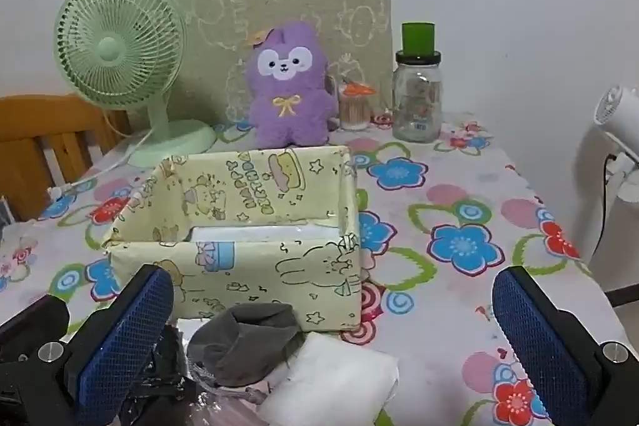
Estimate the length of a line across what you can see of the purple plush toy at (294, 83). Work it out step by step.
Real size ≈ 12.6 cm
Edge pixels: (249, 87), (324, 81)
Size in the image = √((324 − 249)² + (87 − 81)²) = 75 px
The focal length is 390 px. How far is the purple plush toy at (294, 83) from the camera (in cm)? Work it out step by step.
Depth = focal length × real size ÷ size in the image = 390 × 12.6 ÷ 75 = 65.5 cm
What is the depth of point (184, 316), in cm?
27.3
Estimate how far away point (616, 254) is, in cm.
92.0
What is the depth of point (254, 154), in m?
0.38
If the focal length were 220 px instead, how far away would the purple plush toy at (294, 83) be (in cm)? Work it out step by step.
Depth = focal length × real size ÷ size in the image = 220 × 12.6 ÷ 75 = 37.0 cm
